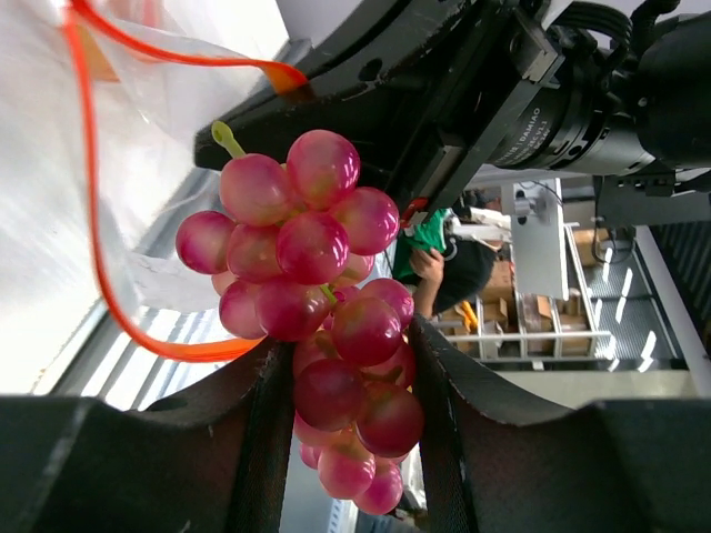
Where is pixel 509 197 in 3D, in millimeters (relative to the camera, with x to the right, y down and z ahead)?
(356, -154, 1006)

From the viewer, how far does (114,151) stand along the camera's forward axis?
313 mm

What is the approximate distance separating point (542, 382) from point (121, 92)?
4528mm

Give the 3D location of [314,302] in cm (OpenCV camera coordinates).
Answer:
(-1.1, 1.0, 11.5)

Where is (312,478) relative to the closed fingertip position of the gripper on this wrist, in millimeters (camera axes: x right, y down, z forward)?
(-56, 267, 418)

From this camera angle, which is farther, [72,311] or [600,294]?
[600,294]

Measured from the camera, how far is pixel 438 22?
128 mm

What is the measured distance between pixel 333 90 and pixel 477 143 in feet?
0.173

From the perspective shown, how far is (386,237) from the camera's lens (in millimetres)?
119

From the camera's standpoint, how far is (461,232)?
1487 millimetres

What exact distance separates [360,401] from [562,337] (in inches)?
177.15

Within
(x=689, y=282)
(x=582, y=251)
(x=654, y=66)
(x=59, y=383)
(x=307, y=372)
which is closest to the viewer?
(x=307, y=372)

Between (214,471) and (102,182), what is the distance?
0.301 meters

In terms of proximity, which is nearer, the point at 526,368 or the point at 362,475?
the point at 362,475

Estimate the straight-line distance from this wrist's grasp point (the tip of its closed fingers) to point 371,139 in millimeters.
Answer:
68

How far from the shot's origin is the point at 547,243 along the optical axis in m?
1.061

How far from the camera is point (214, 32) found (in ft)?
1.467

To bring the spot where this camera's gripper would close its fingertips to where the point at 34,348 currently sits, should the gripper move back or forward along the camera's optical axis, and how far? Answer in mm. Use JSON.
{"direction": "forward", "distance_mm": 97}

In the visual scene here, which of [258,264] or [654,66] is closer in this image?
[258,264]

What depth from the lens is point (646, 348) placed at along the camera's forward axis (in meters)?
4.010

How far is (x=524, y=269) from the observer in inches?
44.52

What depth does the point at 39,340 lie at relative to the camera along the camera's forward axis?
250 millimetres

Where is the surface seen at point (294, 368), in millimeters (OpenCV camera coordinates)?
(-18, 30, 123)

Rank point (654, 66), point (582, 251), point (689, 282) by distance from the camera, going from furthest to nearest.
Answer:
1. point (582, 251)
2. point (689, 282)
3. point (654, 66)

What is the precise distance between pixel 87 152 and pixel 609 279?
4.806m

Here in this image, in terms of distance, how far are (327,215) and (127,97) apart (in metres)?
0.295

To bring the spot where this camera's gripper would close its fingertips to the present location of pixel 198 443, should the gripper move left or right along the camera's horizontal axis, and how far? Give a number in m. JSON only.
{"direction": "left", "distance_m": 0.018}
